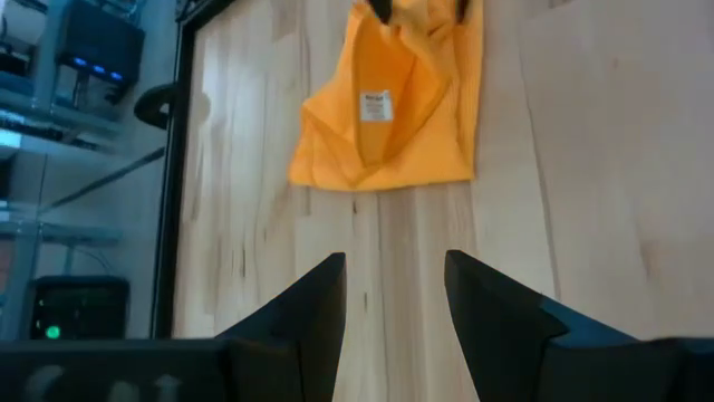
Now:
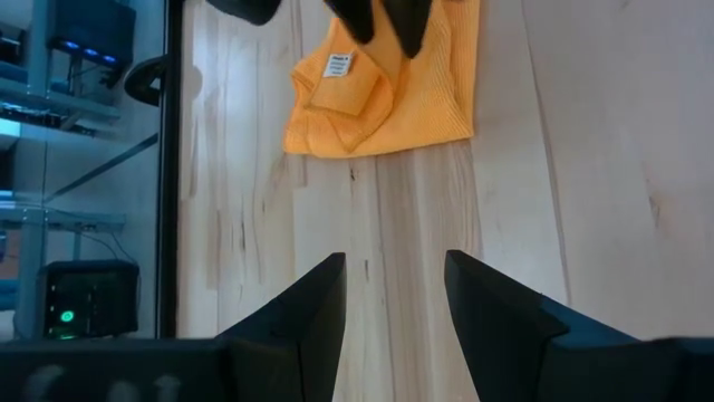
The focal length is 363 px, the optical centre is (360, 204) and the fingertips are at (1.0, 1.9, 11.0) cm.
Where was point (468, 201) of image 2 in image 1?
[466, 238]
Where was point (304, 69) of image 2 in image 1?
[311, 106]
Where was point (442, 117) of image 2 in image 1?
[444, 158]
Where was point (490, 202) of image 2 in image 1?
[488, 241]
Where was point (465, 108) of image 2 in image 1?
[467, 152]
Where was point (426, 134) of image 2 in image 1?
[429, 173]
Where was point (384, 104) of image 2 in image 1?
[390, 142]
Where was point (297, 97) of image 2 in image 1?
[303, 130]
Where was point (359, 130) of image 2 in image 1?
[365, 165]
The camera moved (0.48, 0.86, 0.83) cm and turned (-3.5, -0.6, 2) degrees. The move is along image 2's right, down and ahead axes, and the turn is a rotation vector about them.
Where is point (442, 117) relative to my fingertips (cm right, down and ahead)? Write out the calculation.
Same point in image 1: (444, 158)
Lens distortion: small
With the camera's turn undone = (444, 158) rotated by (3.5, 0.6, -2) degrees = (447, 132)
Shift in y = 132 - 117 = 15 px
Pixels from centre = 132 - 204 = -72 px
Depth = (focal length * move down - pixels from centre * move ahead) / shift = (363 * 0.86 - (-72) * 0.83) / 15 = (312.18 - (-59.76)) / 15 = 371.94 / 15 = 24.8 cm
Right of the camera = (x - centre x) * depth / focal length = (442 - 360) * 24.8 / 363 = 5.6 cm
Down from the camera = (y - centre y) * depth / focal length = (117 - 204) * 24.8 / 363 = -5.9 cm
Offset = (right, down, depth) - fingertips = (5.6, -5.9, 24.8) - (1.0, 1.9, 11.0) = (4.6, -7.8, 13.8) cm
Would the fingertips close on that exact spot? no
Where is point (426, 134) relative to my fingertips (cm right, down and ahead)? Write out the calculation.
Same point in image 1: (429, 173)
Lens distortion: small
With the camera's turn undone = (429, 173) rotated by (3.5, 0.6, -2) degrees = (432, 148)
Shift in y = 148 - 134 = 14 px
Pixels from centre = 148 - 204 = -56 px
Depth = (focal length * move down - pixels from centre * move ahead) / shift = (363 * 0.86 - (-56) * 0.83) / 14 = (312.18 - (-46.48)) / 14 = 358.66 / 14 = 25.6 cm
Right of the camera = (x - centre x) * depth / focal length = (426 - 360) * 25.6 / 363 = 4.7 cm
Down from the camera = (y - centre y) * depth / focal length = (134 - 204) * 25.6 / 363 = -4.9 cm
Offset = (right, down, depth) - fingertips = (4.7, -4.9, 25.6) - (1.0, 1.9, 11.0) = (3.7, -6.8, 14.6) cm
Would the fingertips close on that exact spot? no
